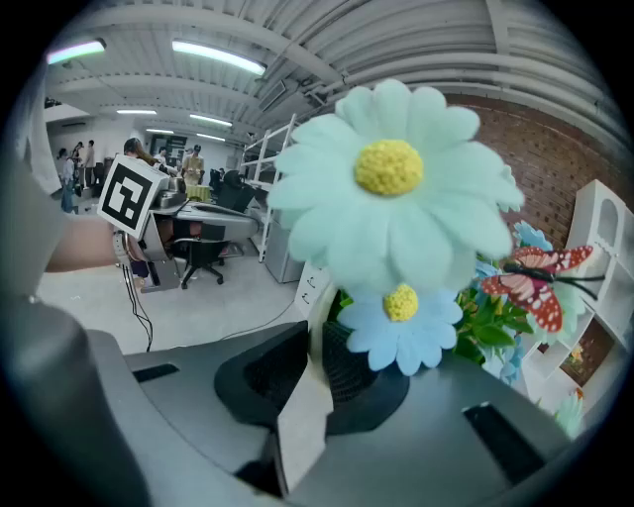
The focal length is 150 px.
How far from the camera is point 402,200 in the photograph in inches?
2.21

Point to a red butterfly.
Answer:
(536, 282)

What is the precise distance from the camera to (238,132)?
314.3 cm

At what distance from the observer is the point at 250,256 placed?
207.7 centimetres

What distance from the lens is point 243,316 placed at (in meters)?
1.210

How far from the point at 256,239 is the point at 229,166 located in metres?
3.049

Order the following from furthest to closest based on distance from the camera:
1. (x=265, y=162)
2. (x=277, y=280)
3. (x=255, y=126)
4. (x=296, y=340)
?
(x=255, y=126)
(x=265, y=162)
(x=277, y=280)
(x=296, y=340)

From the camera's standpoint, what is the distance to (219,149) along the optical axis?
337.1 centimetres

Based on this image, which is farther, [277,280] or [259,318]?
[277,280]

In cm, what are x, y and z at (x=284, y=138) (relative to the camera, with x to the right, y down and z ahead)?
(-45.8, -160.6, 178.9)

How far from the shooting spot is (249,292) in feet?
4.882

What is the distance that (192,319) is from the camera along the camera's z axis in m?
1.008

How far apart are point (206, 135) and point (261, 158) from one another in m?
3.108

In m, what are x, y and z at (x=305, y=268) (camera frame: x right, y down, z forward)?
(-0.107, 0.151, 1.351)

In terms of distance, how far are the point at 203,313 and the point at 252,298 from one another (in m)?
0.485

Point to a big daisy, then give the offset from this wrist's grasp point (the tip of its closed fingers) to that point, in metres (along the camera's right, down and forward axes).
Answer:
(396,192), offset (0.040, -0.078, -0.051)

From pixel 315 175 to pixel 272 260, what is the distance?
1.835m

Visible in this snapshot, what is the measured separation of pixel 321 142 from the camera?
0.065 meters

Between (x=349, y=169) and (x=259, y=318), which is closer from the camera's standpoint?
(x=349, y=169)
